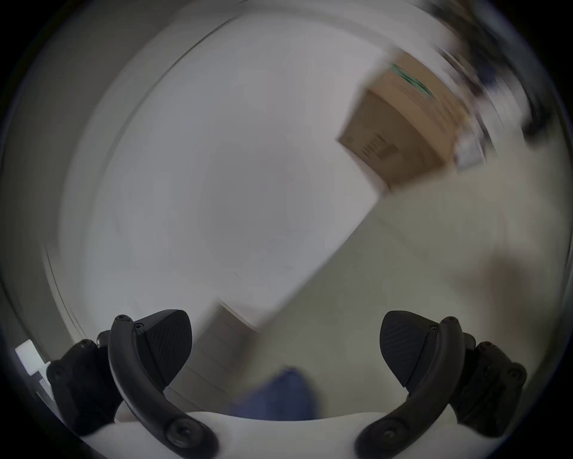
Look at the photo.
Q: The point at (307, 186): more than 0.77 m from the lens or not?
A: Yes.
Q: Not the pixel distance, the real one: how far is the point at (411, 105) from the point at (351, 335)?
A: Roughly 0.905 m.
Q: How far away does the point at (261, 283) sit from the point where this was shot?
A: Roughly 1.209 m.
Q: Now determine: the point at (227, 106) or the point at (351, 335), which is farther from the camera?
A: The point at (227, 106).
